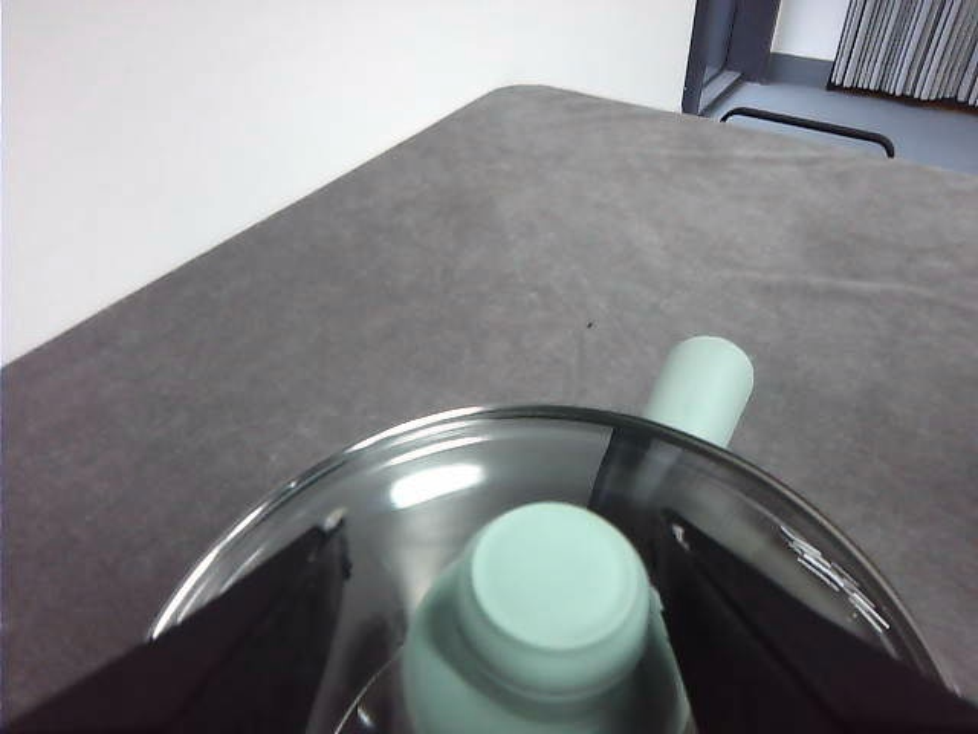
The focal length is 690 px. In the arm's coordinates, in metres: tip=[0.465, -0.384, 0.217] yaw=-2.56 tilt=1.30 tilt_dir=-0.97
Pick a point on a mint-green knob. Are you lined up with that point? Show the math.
Mint-green knob: at (553, 587)
Spot straight below the gripper: (505, 534)
Error right in the picture: about 0.008 m
Error up in the picture: about -0.012 m
Picture right, in the arm's axes = (cos(yaw), sin(yaw)) = (cos(-2.56), sin(-2.56)) = (-0.836, -0.549)
Picture up, in the arm's axes = (-sin(yaw), cos(yaw)) = (0.549, -0.836)
Move = error right * picture right + error up * picture up = 0.008 * (-0.836, -0.549) + (-0.012) * (0.549, -0.836) = (-0.013, 0.006) m
Target = tip + move = (0.465, -0.384) + (-0.013, 0.006) = (0.452, -0.378) m
Length of the move = sqrt((-0.013)^2 + 0.006^2) = 0.014 m
Lined up (within 0.02 m)? 0.014 < 0.02, so yes
